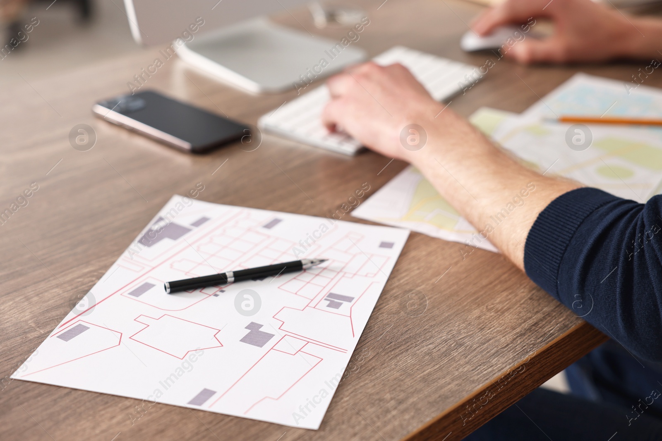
Quick one: depth of the smartphone near x=170, y=121 in cm? 81.6 cm
Quick one: depth of the computer mouse near x=489, y=39 in cm? 99.6 cm
Quick one: depth of the white keyboard near x=315, y=101 in cm? 86.4 cm
Quick one: depth of the black pen near x=240, y=274 in cm? 61.8 cm
